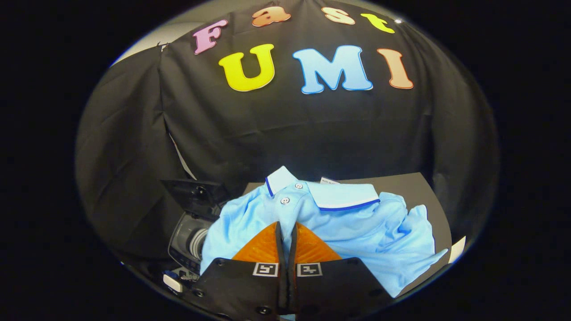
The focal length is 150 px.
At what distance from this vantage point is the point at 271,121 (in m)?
0.80

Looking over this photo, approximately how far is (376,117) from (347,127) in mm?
184

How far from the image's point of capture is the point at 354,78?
1.835 feet

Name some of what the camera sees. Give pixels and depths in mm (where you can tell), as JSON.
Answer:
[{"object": "light blue polo shirt", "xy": [352, 227]}, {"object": "washing machine", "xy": [192, 236], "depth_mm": 411}, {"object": "tabletop", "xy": [419, 187]}]

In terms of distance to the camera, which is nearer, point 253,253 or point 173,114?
point 253,253

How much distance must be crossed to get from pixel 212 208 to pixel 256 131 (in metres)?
0.58

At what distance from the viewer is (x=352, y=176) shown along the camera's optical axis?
0.92 meters

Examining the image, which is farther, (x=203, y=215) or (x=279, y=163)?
(x=279, y=163)

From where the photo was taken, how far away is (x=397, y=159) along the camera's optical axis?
76.2 cm

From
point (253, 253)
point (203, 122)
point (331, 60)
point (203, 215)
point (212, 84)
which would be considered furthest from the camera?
point (203, 122)

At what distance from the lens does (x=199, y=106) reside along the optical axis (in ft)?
2.34

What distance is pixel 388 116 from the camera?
62.5 centimetres

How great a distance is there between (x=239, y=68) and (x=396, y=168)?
4.008ft

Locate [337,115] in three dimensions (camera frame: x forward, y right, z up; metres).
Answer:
(0.708, 0.255, 0.314)

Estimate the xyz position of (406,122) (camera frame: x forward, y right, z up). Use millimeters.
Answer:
(606, 673, 292)

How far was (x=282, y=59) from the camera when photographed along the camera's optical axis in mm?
572

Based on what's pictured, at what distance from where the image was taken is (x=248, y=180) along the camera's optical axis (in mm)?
1032

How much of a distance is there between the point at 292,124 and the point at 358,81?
1.524 ft
